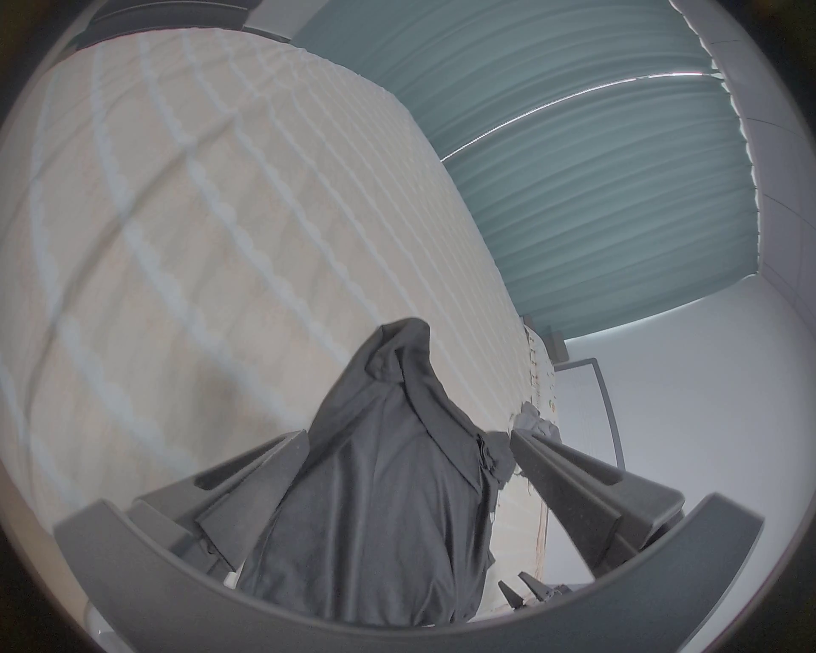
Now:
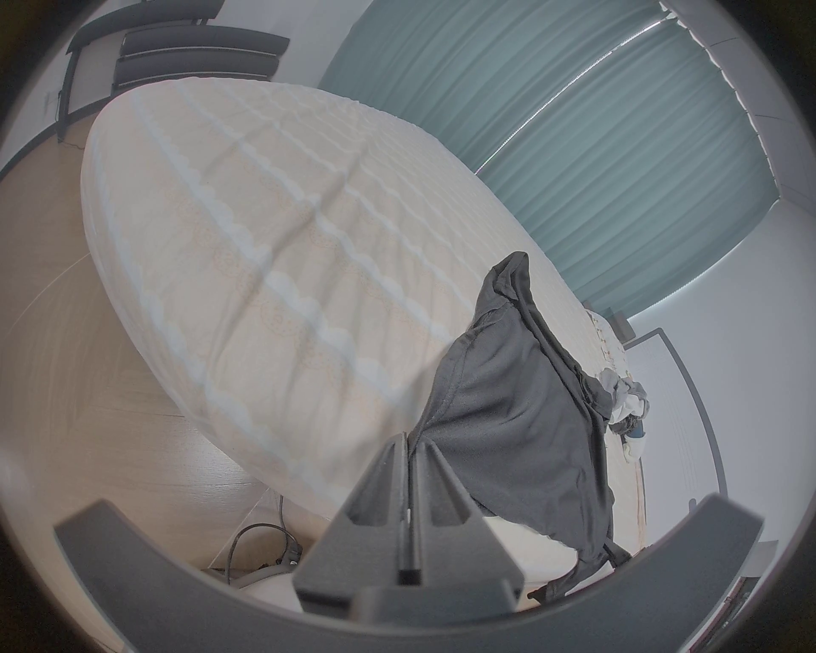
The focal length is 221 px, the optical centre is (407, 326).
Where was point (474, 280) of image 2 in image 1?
[328, 364]
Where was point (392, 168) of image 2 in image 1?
[264, 154]
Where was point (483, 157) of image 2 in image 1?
[459, 142]
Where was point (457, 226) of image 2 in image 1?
[346, 252]
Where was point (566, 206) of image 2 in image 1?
[532, 217]
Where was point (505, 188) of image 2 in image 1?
[474, 181]
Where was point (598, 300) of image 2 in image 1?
[540, 316]
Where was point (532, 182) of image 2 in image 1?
[504, 182]
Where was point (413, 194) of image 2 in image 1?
[276, 202]
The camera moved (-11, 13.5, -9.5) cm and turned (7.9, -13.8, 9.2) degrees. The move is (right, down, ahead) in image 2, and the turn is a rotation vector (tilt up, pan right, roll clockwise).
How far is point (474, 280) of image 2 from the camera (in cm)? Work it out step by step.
Same point in image 1: (328, 364)
Lens distortion: small
Without the rotation = (328, 364) rotated by (-7.9, 13.8, -9.2) degrees = (392, 401)
Parallax in y = 401 - 280 = 121 px
Pixels from centre = 401 - 326 = 75 px
Depth = (focal length × move down - pixels from centre × move ahead) / parallax = (221 × 13.5 - 75 × (-9.5)) / 121 = (2983.5 - (-712.5)) / 121 = 3696 / 121 = 30.5 cm
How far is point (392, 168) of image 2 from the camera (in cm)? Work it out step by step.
Same point in image 1: (264, 154)
Lens distortion: too large to triangulate
Depth by eye ≈ 33.4 cm
